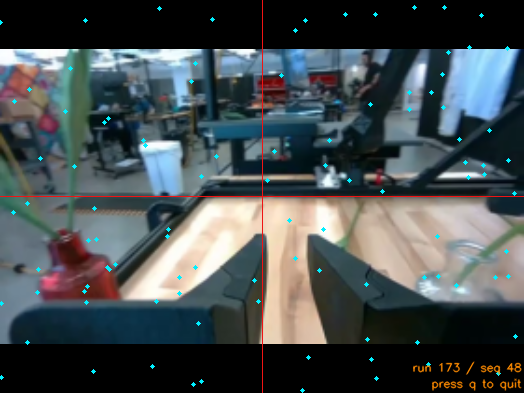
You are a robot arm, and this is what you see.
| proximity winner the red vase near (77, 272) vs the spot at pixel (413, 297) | The spot at pixel (413, 297) |
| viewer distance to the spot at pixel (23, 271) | 181 cm |
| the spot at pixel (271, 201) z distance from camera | 61 cm |
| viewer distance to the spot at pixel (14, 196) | 21 cm |
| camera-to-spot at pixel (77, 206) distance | 283 cm |
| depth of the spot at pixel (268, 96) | 596 cm |
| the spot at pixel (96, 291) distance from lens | 25 cm |
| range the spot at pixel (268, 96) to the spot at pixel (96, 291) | 620 cm |
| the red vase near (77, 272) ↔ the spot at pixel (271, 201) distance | 42 cm |
